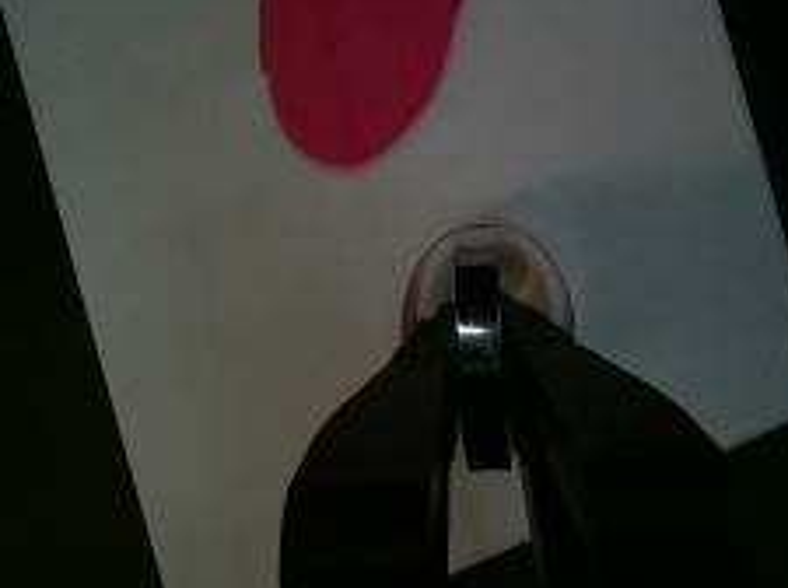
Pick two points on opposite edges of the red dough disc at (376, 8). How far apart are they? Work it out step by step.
True size ≈ 7.8 cm
Endpoints: (260, 8), (457, 8)
Size in the image = 457 − 260 = 197 px
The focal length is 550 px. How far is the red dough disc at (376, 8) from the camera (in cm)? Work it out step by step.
Depth = focal length × true size / size in the image = 550 × 7.8 / 197 = 21.8 cm
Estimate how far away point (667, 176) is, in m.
0.211
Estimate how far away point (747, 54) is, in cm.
21.0
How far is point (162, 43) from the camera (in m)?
0.221
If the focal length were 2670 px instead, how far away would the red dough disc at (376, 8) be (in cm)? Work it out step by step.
Depth = focal length × true size / size in the image = 2670 × 7.8 / 197 = 105.7 cm
